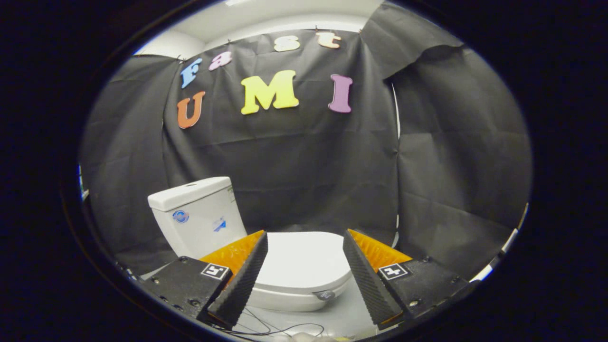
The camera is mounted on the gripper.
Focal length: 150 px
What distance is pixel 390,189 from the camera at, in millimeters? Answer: 961 millimeters
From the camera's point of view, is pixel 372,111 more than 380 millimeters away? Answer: yes
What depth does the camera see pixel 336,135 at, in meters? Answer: 1.005 meters
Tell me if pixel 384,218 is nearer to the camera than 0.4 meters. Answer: no
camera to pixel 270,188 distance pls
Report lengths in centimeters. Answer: 111.2 centimeters
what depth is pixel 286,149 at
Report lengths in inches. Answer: 40.4 inches
